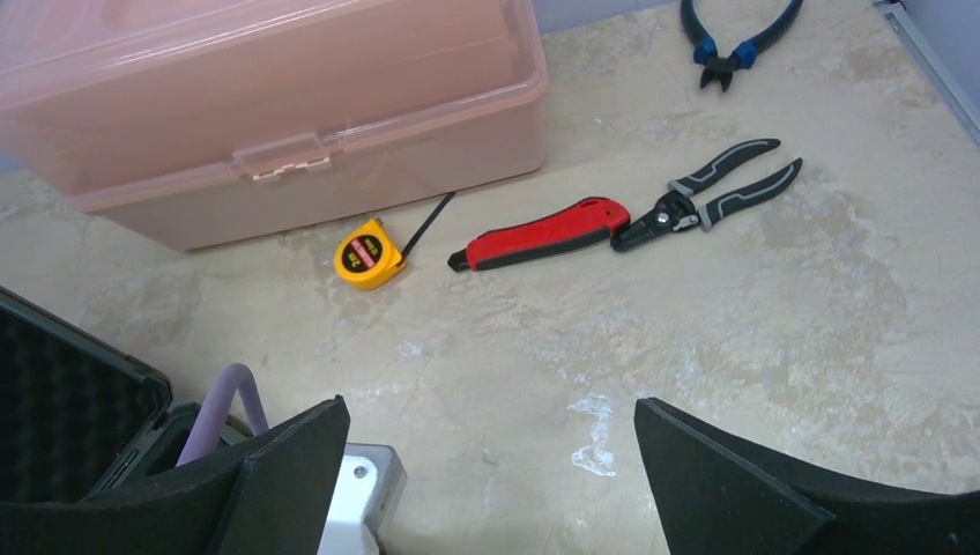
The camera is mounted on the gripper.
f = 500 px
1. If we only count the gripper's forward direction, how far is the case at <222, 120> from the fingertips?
27.5 centimetres along the approach axis.
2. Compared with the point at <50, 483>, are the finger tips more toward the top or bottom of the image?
The finger tips are closer to the top edge than the point at <50, 483>.
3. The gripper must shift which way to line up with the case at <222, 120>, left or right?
Left for the case at <222, 120>.
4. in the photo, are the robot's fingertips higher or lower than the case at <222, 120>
The robot's fingertips are lower in the photo.
